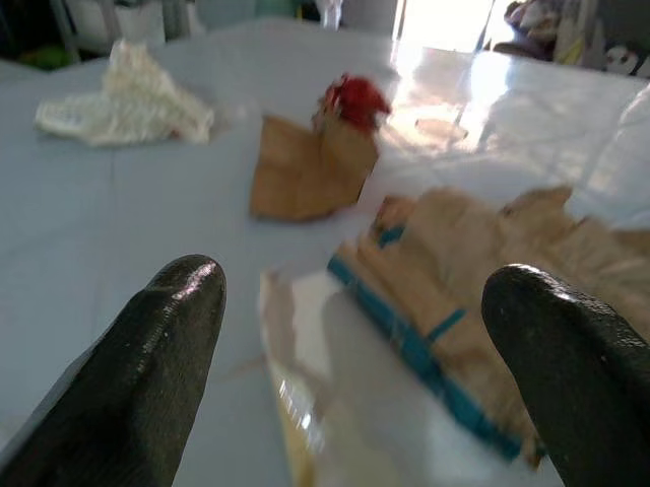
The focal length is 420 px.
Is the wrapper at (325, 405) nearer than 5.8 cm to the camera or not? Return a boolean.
false
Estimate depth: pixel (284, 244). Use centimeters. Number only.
22.4
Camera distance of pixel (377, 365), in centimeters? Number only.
15.7
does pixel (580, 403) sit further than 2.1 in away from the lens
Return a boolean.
true
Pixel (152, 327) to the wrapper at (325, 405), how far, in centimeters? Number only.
9.1
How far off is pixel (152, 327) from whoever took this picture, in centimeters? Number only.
6.8
